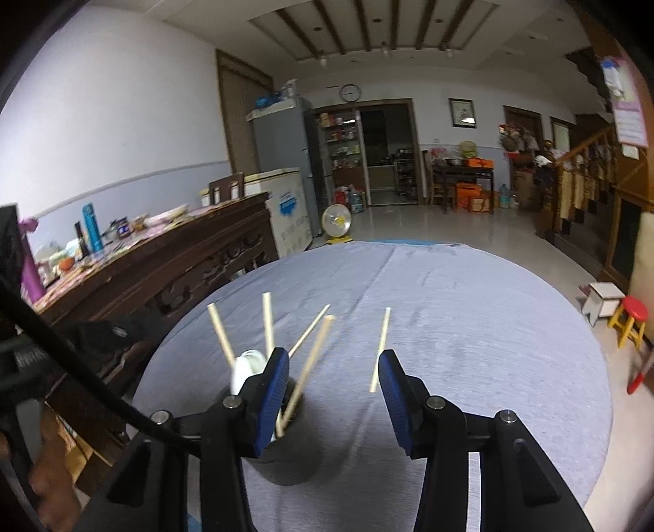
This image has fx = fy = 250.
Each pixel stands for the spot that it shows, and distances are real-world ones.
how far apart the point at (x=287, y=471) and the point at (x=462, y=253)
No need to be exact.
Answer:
Roughly 0.7 m.
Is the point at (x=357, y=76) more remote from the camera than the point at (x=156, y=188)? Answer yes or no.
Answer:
Yes.
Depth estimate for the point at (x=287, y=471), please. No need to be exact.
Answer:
Roughly 0.2 m.
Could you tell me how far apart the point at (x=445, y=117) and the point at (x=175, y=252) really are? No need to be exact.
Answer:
Roughly 4.8 m.
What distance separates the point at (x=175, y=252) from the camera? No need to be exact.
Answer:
Roughly 0.5 m.
